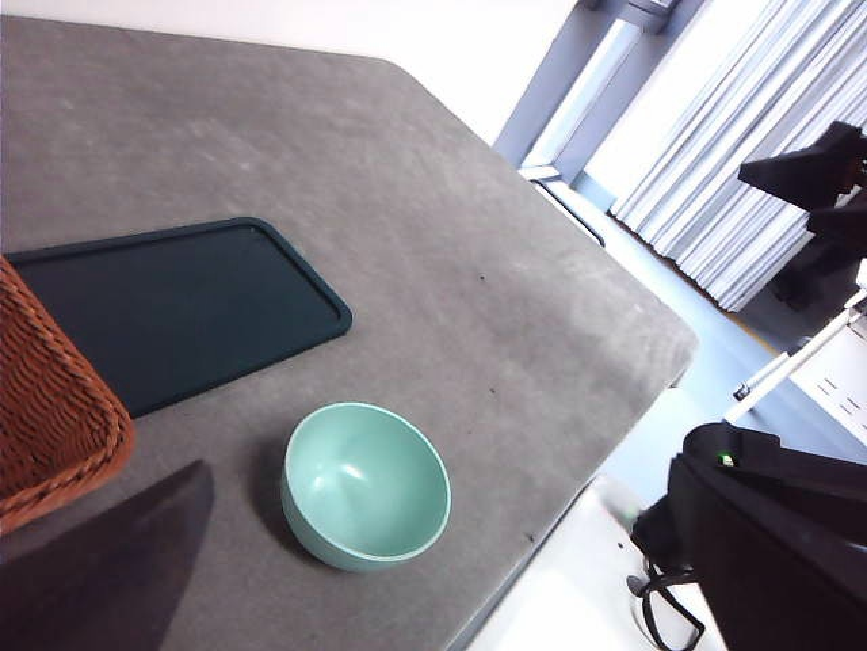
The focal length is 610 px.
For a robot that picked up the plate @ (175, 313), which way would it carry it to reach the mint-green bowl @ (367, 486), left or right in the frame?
right
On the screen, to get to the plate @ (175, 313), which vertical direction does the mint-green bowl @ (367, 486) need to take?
up
